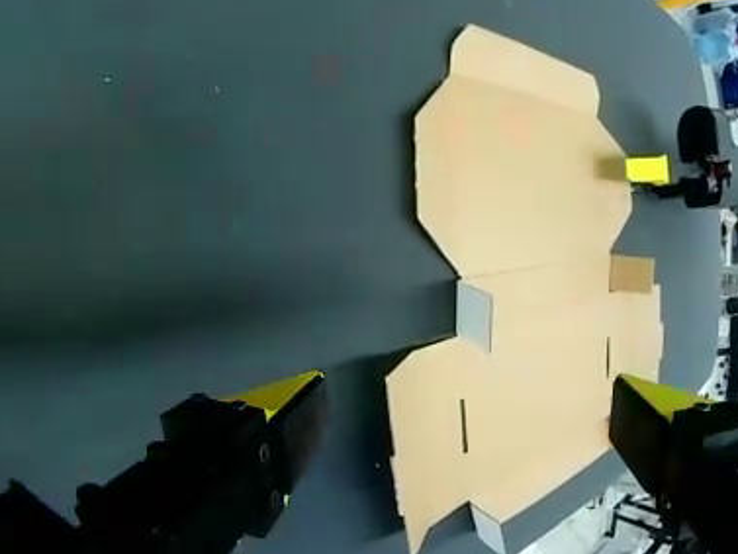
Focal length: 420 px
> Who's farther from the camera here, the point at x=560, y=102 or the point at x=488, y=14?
I'd go with the point at x=560, y=102.
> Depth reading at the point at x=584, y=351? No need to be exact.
I'd estimate 336 millimeters.
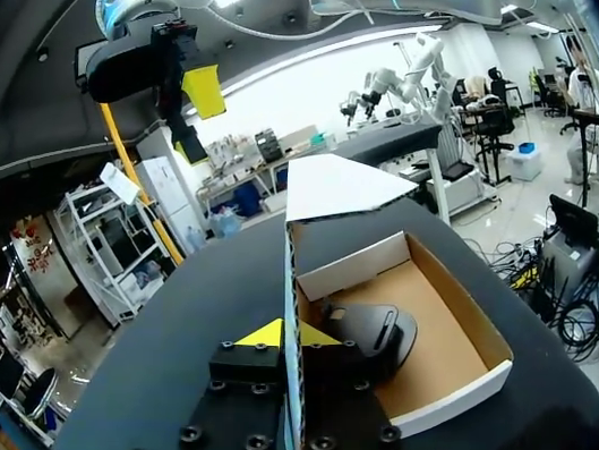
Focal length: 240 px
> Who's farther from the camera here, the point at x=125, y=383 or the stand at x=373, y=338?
I'd go with the point at x=125, y=383.
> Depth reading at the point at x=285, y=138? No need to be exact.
I'd estimate 4547 millimeters.
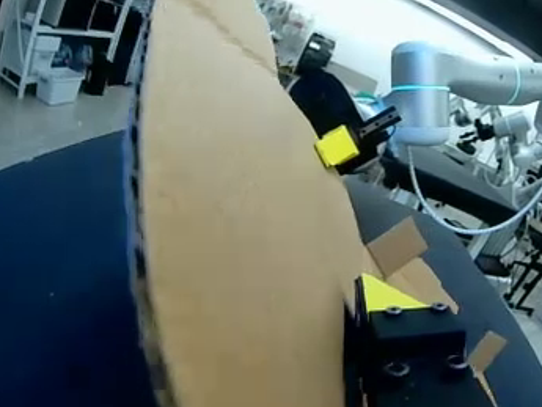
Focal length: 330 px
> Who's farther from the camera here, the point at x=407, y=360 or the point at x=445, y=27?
I'd go with the point at x=445, y=27.
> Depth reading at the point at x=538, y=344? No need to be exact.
I'd estimate 1526 millimeters.
